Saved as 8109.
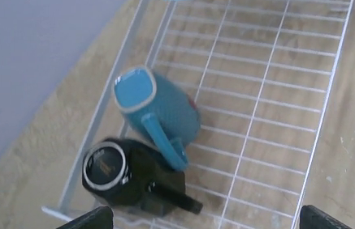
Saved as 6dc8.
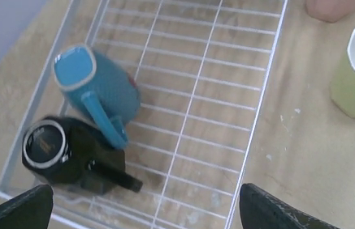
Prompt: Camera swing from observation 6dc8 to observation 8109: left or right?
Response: Left

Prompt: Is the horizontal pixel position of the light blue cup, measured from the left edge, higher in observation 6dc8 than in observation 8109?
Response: No

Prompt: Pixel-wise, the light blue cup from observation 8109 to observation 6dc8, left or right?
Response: Left

